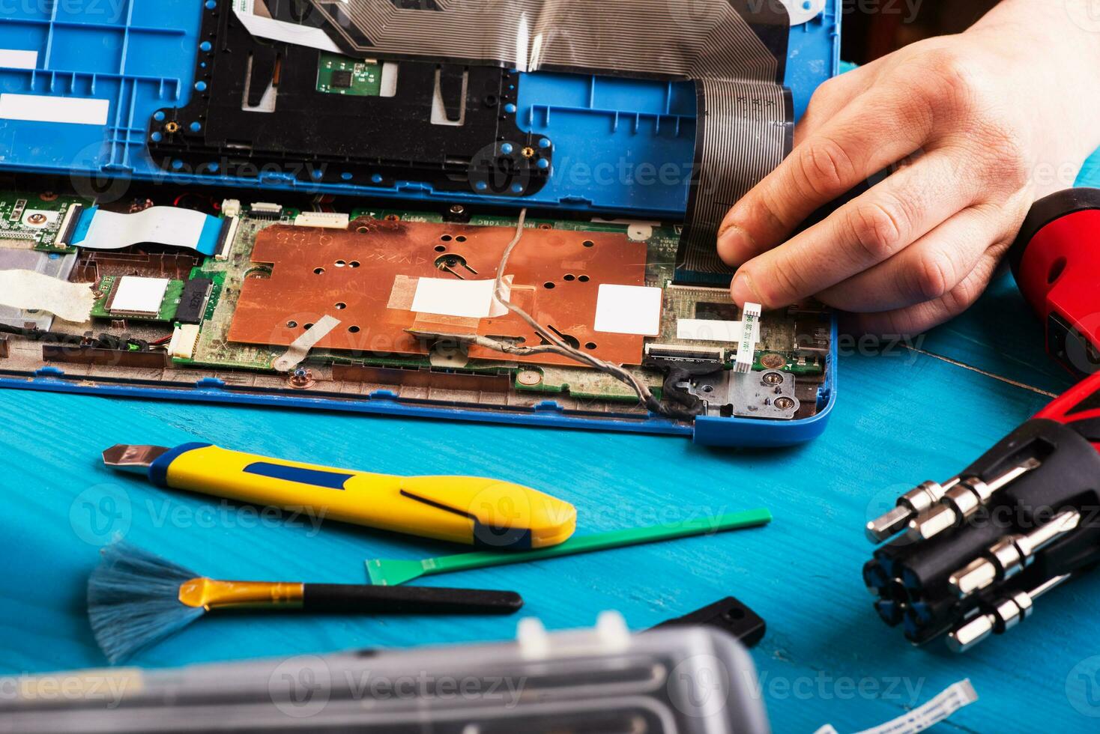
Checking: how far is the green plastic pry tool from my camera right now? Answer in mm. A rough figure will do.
Somewhere near 495 millimetres.
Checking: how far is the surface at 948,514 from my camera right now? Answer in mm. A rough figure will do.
Somewhere near 442 millimetres.
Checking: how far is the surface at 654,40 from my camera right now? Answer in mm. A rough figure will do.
Somewhere near 596 millimetres.
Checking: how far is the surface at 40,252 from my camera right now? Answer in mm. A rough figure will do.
Somewhere near 577 millimetres.
